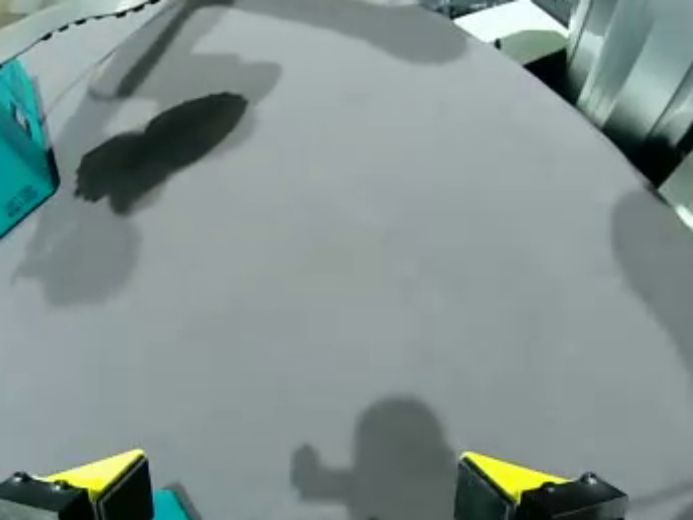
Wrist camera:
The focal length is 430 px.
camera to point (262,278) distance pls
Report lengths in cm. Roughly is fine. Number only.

39

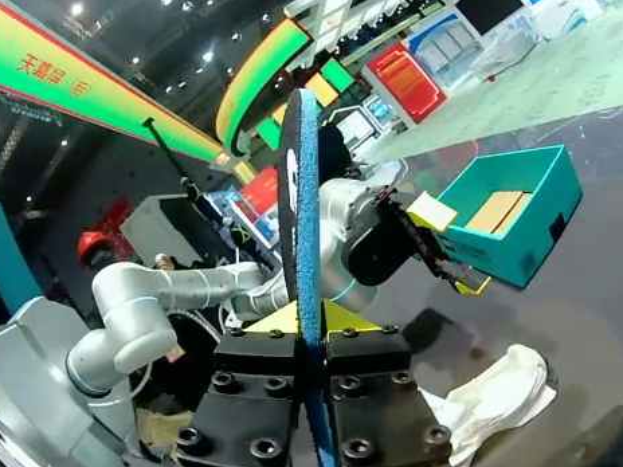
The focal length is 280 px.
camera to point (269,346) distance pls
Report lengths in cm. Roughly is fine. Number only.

9

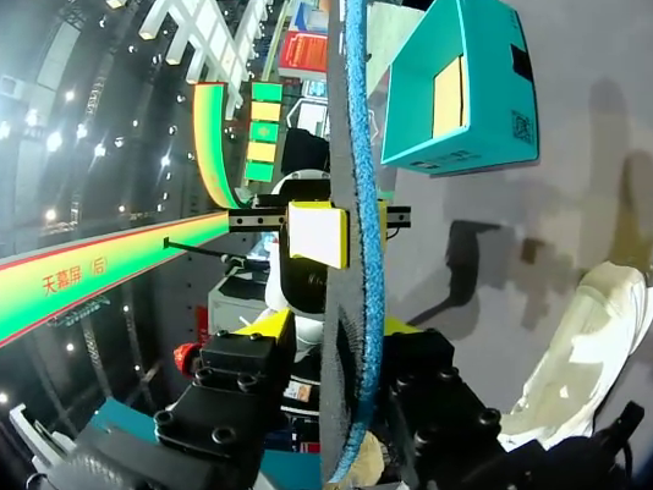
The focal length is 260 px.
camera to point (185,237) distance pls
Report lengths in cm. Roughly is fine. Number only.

712

